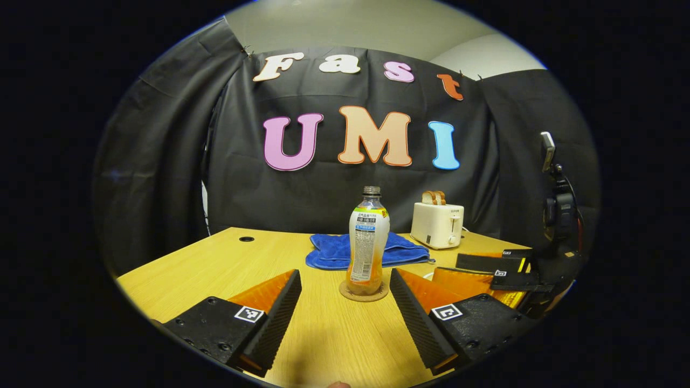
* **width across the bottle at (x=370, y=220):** 5.0cm
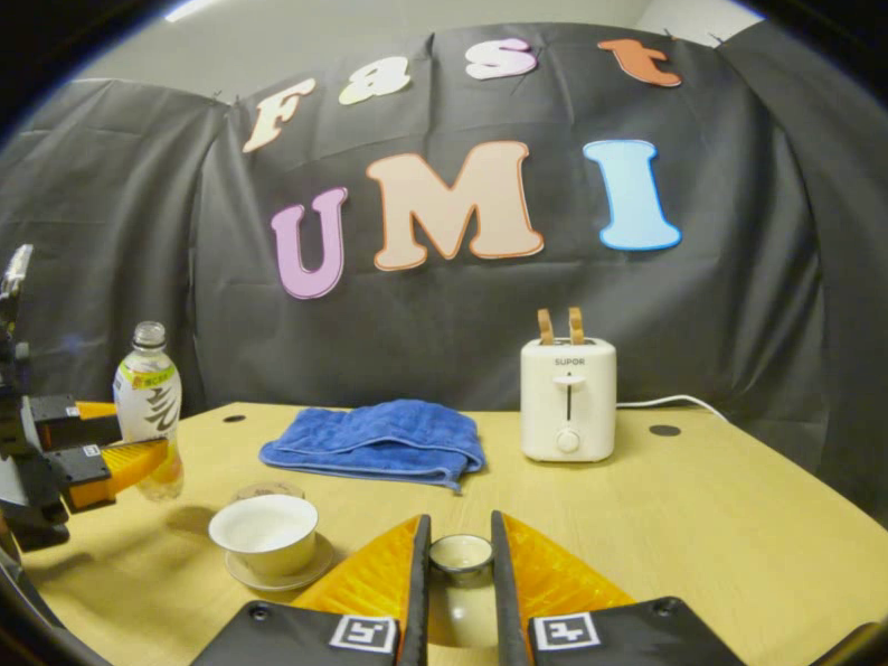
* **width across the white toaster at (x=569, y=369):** 11.6cm
